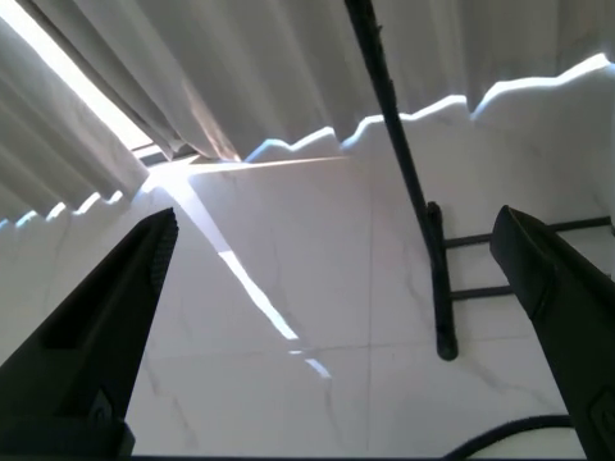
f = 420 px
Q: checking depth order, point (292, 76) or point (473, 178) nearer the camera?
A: point (473, 178)
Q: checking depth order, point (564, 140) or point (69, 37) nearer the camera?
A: point (564, 140)
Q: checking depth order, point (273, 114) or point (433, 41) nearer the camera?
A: point (433, 41)
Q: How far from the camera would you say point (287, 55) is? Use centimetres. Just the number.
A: 125
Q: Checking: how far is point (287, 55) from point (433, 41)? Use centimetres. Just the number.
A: 42
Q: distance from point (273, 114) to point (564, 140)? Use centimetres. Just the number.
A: 87
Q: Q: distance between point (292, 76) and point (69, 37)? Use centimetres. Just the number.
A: 71
